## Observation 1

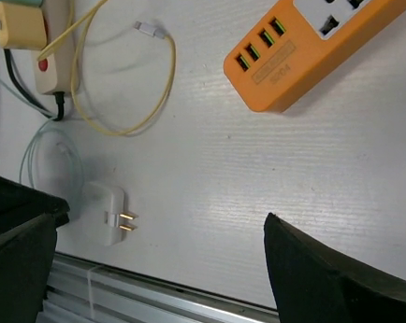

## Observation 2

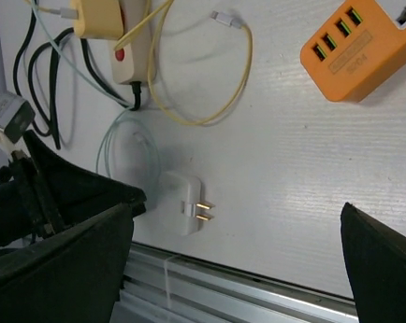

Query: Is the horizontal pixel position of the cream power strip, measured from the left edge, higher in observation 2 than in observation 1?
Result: Yes
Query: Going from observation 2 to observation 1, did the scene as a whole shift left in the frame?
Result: Yes
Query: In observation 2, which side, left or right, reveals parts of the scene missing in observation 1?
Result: Left
